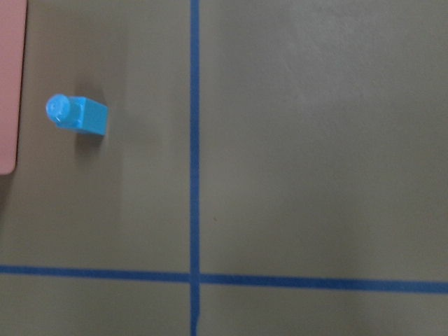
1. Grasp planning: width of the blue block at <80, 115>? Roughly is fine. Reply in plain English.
3 centimetres, roughly.
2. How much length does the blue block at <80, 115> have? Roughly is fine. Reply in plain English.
Estimated 6 centimetres.
